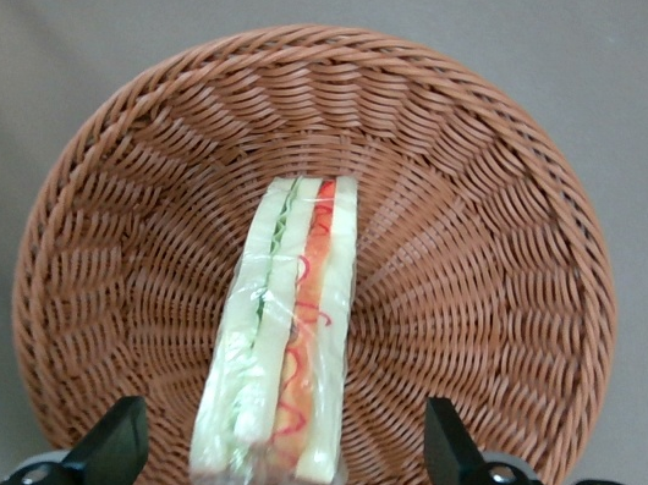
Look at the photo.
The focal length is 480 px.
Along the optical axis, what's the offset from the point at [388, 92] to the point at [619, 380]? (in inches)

The depth of the point at [619, 380] minus the depth of the point at [388, 92] comes out to 2.2 inches.

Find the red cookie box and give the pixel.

I'd need a view that shows the red cookie box, and this one doesn't.

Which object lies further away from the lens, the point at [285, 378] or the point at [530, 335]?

Between the point at [285, 378] and the point at [530, 335], the one lying at greater depth is the point at [530, 335].

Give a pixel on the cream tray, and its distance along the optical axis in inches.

No cream tray in view, so I can't say.

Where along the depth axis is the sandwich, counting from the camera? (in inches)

The camera sees the sandwich at a depth of 7.4 inches.

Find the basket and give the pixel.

[481, 259]

